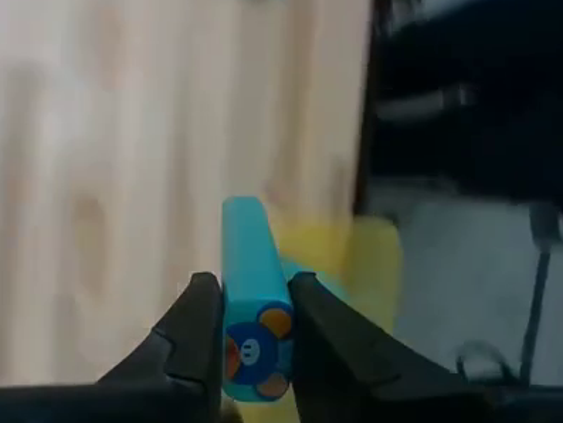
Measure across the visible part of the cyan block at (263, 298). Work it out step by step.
Real span ≈ 1.3 cm
Opposite edges: (225, 299), (290, 298)
Span in the image = √((290 - 225)² + (299 - 298)²) = 65 px
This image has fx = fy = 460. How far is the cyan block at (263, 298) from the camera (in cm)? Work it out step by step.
Distance = focal length × real span / span in the image = 460 × 1.3 / 65 = 9.2 cm
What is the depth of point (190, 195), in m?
0.394
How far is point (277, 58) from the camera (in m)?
0.413
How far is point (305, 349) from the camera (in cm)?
8.2
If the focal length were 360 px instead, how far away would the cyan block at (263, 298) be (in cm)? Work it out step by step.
Distance = focal length × real span / span in the image = 360 × 1.3 / 65 = 7.2 cm
